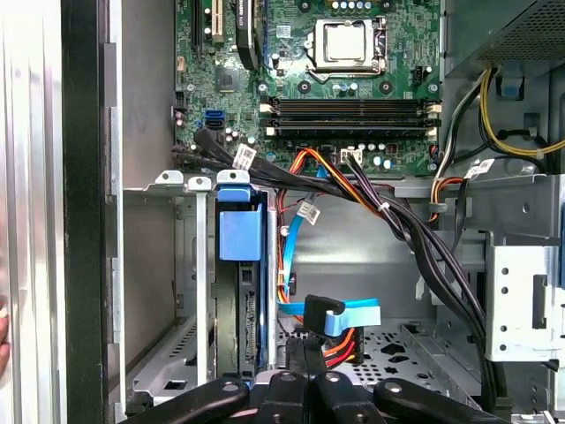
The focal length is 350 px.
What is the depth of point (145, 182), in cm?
25.6
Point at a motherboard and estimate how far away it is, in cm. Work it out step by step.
Position in the image: (336, 79)
Endpoints: (176, 88), (439, 88)
Size in pixels = 439 - 176 = 263 px
Actual size ≈ 24.1 cm
Distance from the camera = focal length * actual size / size in pixels = 350 * 24.1 / 263 = 32.1 cm
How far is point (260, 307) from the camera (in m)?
0.20
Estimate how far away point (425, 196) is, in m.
0.33
